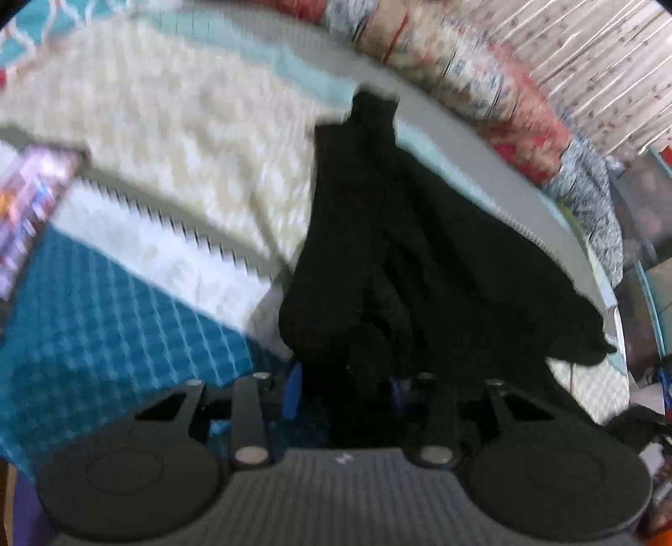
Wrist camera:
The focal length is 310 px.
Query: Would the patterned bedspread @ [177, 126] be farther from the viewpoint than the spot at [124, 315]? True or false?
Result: true
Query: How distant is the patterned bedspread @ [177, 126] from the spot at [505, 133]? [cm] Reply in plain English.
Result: The segment joining the spot at [505, 133] and the patterned bedspread @ [177, 126] has a length of 62 centimetres.
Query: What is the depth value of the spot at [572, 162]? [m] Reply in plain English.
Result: From the viewpoint of this photo, the spot at [572, 162] is 0.59 metres away.
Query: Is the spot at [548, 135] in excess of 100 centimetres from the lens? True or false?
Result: false
